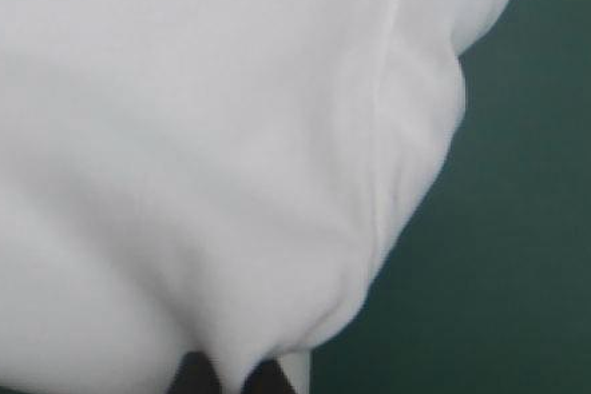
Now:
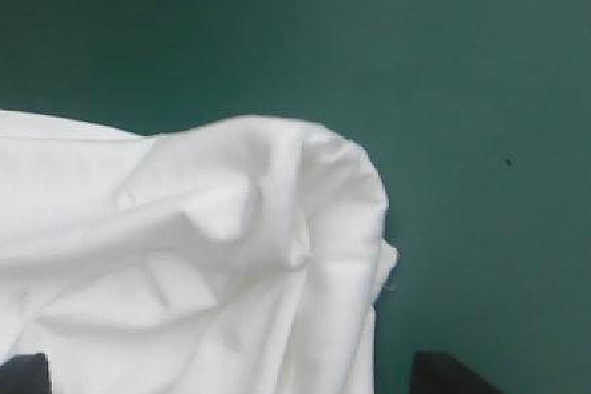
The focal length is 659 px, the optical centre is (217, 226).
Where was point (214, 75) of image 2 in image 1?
out of view
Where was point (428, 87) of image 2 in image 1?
out of view
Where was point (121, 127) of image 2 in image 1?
out of view
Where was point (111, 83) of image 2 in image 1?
out of view
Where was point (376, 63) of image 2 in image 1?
out of view
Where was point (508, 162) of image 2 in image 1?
out of view
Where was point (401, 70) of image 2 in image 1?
out of view
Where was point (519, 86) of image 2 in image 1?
out of view
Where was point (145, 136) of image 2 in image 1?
out of view
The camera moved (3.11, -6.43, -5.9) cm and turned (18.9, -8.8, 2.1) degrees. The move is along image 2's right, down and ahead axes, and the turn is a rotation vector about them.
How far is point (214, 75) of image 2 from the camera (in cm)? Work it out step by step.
Match in image 1: out of view, so can't triangulate
Depth ~ 31.3 cm
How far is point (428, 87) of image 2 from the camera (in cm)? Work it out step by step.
Match in image 1: out of view, so can't triangulate
Depth ~ 28.3 cm
